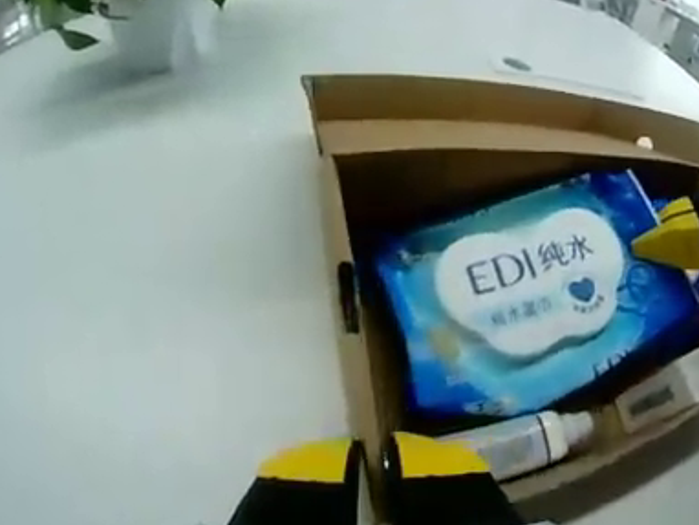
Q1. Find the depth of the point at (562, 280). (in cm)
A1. I'd estimate 18.0 cm.

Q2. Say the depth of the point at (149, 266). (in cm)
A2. The depth is 24.5 cm.

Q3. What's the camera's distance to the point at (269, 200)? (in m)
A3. I'd say 0.282 m.

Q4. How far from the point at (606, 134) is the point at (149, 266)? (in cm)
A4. About 43.1 cm apart.

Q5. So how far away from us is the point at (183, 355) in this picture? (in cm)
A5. It's about 20.9 cm away.

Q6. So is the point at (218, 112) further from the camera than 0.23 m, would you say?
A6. yes

